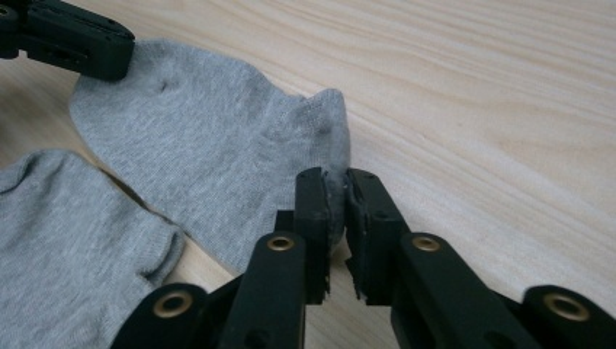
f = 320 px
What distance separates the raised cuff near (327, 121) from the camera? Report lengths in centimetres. 10.8 cm
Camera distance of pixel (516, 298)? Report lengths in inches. 4.1 in
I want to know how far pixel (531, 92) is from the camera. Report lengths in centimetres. 14.1 cm
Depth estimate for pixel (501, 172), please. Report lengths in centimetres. 12.5 cm
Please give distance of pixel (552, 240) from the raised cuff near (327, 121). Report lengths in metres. 0.091 m
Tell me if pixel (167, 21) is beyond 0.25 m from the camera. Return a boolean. false
